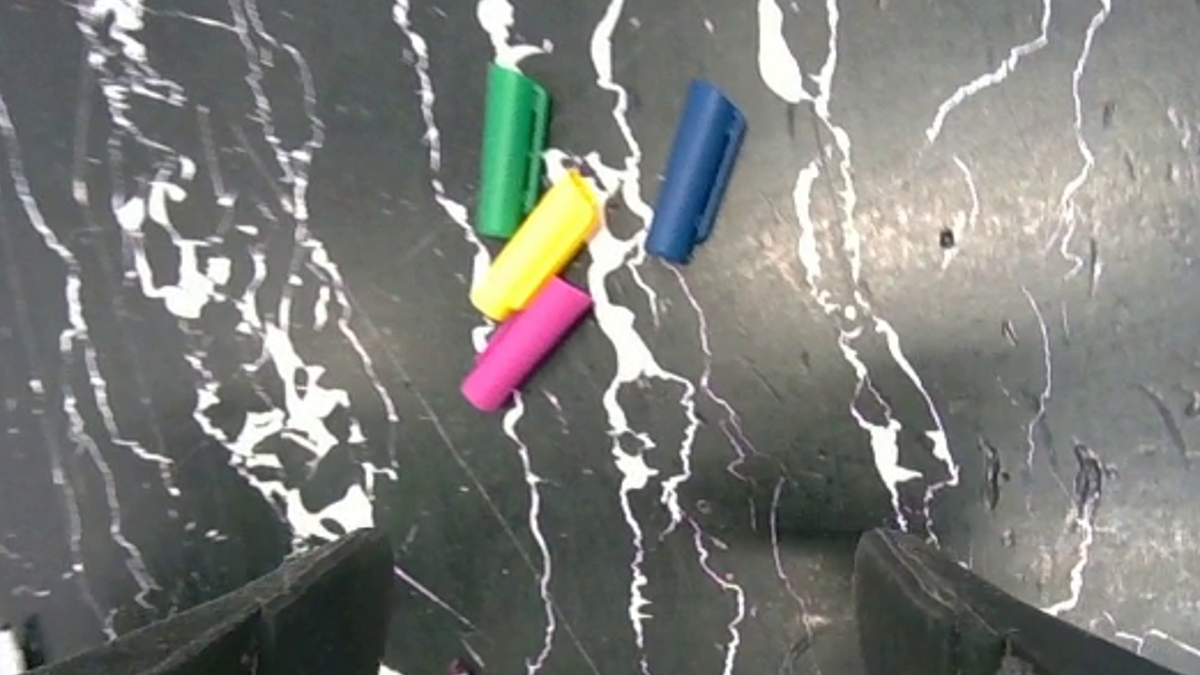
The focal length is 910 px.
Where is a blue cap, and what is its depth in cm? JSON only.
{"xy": [694, 169], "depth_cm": 21.6}
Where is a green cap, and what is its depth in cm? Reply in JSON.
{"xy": [512, 150], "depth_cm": 22.6}
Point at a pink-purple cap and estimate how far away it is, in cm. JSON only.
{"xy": [526, 344], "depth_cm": 23.2}
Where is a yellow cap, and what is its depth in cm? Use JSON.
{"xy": [537, 245], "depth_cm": 22.8}
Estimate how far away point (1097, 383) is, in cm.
20.9
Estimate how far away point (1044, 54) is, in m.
0.203
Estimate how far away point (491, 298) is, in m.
0.233
